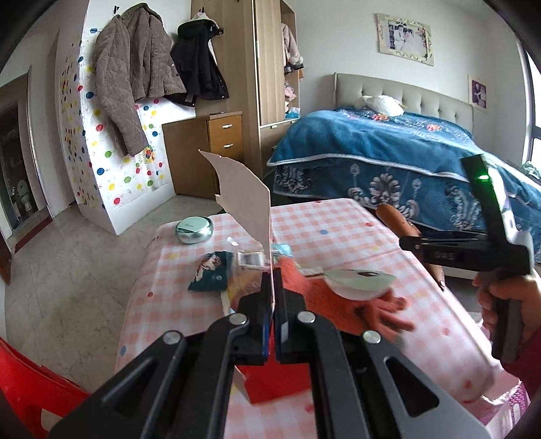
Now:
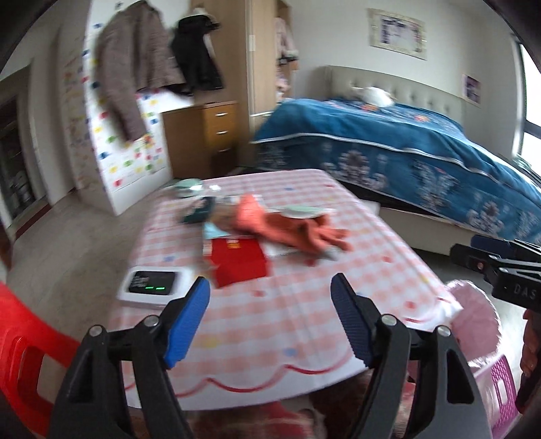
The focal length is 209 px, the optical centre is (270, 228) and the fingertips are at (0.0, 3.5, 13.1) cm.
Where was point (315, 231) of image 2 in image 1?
[377, 311]
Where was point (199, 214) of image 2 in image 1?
[212, 280]
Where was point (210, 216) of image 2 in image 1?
[229, 285]
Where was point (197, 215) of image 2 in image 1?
[210, 281]
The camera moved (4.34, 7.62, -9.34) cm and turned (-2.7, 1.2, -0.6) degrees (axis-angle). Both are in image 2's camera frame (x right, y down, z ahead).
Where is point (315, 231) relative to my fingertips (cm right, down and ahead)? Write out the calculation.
In image 1: (377, 311)
Lens distortion: too large to triangulate
Depth by eye ≈ 27.1 cm
Right of the camera ≈ 6.0 cm
Down from the camera ≈ 0.4 cm
Offset = (right, down, depth) - fingertips = (6.0, 0.4, 27.1) - (0.0, 3.5, 13.1) = (6.0, -3.1, 14.0) cm
Would the fingertips close on that exact spot? no
